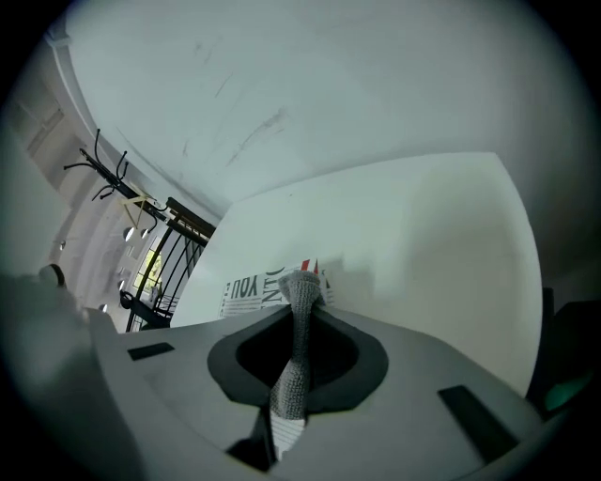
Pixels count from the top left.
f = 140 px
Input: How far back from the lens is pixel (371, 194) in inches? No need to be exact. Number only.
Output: 7
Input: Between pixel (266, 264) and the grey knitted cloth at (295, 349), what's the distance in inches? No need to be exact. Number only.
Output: 6
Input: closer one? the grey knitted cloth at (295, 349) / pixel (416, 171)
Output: grey knitted cloth at (295, 349)
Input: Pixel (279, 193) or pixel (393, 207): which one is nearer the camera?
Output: pixel (393, 207)
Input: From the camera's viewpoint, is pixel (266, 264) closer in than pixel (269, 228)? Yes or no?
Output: Yes.
